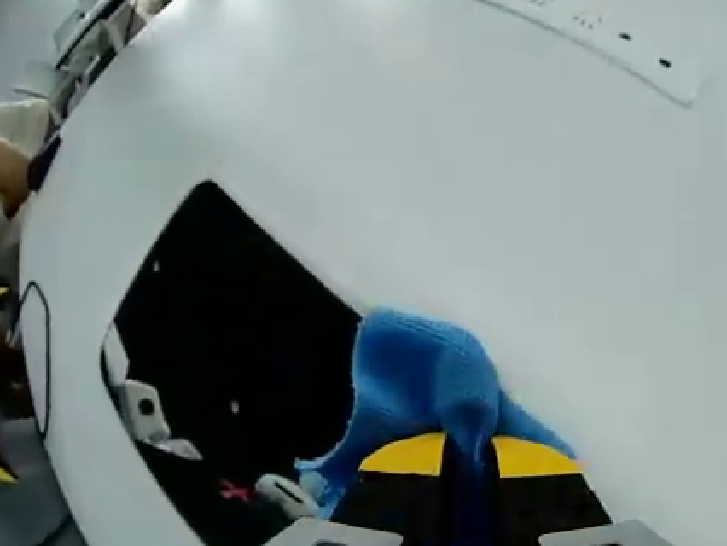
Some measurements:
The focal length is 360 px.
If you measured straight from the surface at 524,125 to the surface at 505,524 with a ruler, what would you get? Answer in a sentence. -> That's roughly 17.4 cm.
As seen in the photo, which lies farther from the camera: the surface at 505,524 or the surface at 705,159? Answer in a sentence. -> That would be the surface at 705,159.
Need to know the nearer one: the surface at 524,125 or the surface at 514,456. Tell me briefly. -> The surface at 514,456.
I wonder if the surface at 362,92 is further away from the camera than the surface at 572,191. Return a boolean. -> true
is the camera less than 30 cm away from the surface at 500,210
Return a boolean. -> true
